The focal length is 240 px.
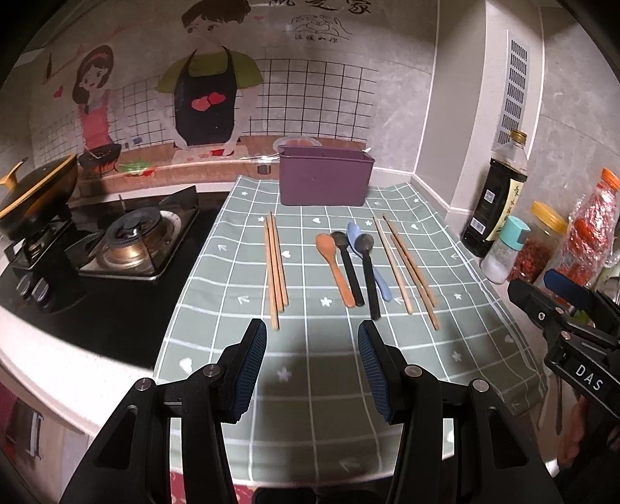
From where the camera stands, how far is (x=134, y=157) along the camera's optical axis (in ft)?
1.589

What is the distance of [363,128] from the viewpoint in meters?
0.503

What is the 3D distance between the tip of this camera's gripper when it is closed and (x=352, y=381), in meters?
0.120

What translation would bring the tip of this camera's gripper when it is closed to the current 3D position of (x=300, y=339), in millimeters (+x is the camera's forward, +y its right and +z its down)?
(114, -11, 48)

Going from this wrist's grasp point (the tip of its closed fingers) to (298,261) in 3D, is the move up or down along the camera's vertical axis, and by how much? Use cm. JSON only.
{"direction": "up", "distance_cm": 3.7}

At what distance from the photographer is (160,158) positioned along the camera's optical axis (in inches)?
19.80

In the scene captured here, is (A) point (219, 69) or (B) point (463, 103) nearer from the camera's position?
(B) point (463, 103)

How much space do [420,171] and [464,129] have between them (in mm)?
202

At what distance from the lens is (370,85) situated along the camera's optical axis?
1.409 feet

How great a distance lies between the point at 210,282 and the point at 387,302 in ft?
0.752

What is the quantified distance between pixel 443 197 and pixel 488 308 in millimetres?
275

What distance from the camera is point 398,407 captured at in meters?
0.062

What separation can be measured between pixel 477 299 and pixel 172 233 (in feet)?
1.673

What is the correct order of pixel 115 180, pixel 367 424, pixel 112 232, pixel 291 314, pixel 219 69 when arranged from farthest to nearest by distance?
1. pixel 115 180
2. pixel 219 69
3. pixel 112 232
4. pixel 291 314
5. pixel 367 424

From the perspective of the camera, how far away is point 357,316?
0.273 metres

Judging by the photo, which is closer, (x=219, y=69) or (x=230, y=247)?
(x=230, y=247)

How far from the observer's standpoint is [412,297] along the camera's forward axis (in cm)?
30.2

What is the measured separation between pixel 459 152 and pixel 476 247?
0.639 ft

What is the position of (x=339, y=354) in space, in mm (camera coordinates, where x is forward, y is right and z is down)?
(233, 30, 96)

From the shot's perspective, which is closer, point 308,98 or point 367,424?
point 367,424

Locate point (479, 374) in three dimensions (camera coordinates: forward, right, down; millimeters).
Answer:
(204, 197, 131)

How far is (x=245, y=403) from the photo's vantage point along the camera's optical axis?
0.237 ft

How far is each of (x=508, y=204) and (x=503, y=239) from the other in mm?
81

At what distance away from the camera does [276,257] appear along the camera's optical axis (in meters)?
0.343

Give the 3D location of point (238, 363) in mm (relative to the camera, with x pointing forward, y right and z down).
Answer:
(79, -27, 37)

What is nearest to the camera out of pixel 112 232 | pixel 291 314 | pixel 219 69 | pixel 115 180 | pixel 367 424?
pixel 367 424

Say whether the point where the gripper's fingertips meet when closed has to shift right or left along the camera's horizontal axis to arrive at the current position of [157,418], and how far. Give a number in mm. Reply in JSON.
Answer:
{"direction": "left", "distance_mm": 49}
